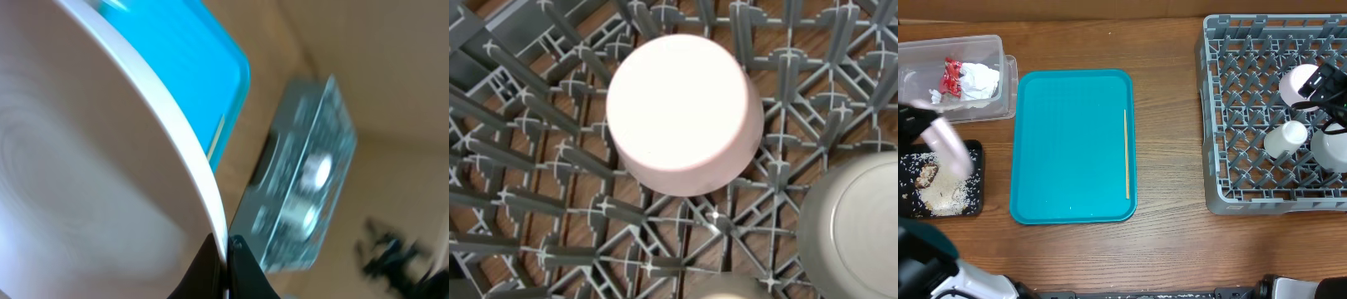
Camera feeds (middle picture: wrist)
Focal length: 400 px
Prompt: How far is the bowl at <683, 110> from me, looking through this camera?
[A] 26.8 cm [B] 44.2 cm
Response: A

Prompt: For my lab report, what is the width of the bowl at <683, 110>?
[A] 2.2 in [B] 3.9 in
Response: B

